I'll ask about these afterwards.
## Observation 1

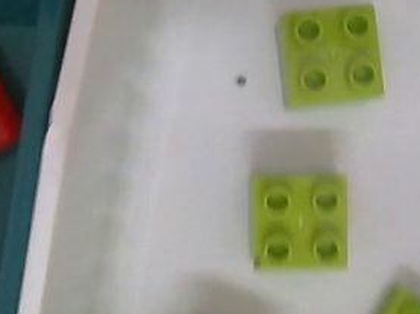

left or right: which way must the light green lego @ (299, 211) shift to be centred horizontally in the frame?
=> left
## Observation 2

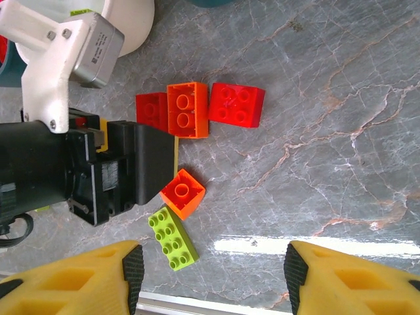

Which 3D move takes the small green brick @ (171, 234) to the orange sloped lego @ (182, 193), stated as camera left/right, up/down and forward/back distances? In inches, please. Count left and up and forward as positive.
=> -0.6, +1.8, -0.8
